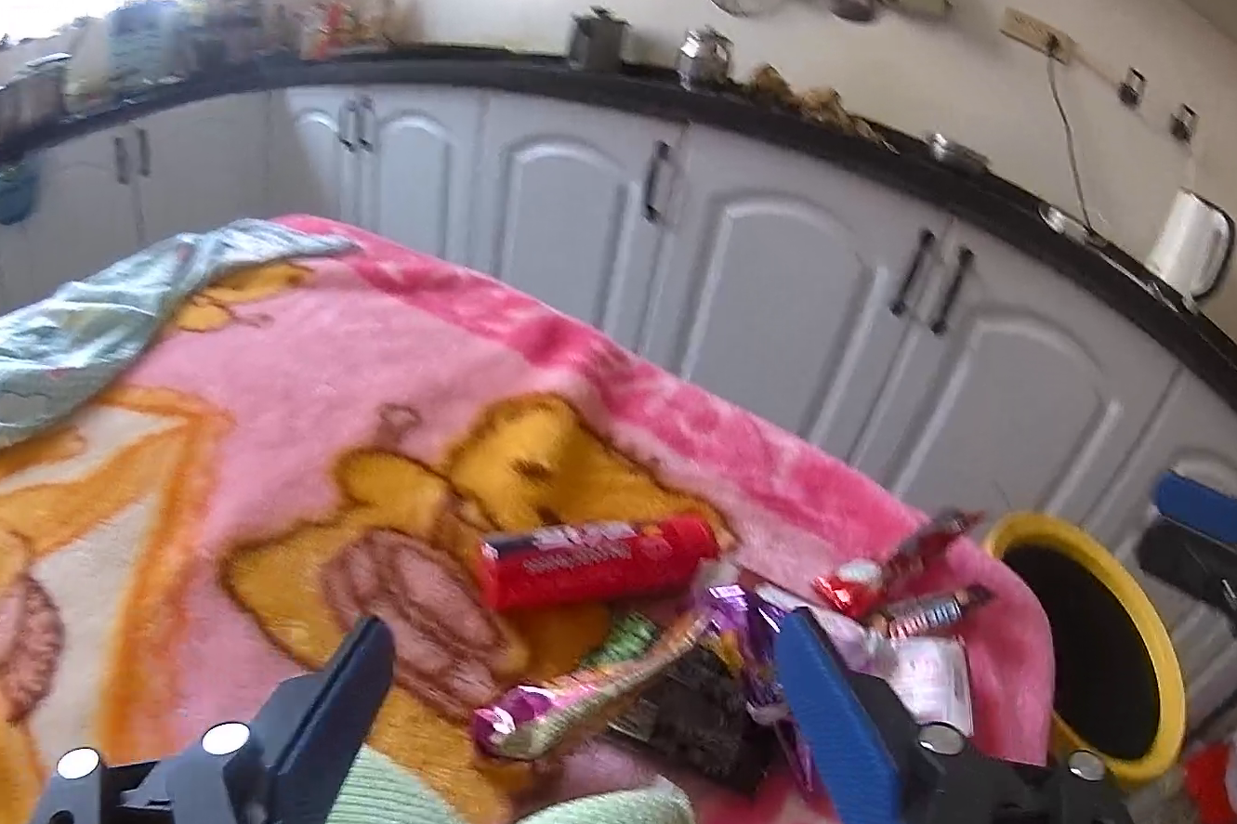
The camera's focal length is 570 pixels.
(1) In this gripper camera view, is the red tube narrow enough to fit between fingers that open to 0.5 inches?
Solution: Nope
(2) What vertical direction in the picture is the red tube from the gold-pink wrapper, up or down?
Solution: up
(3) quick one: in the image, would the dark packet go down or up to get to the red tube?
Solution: up
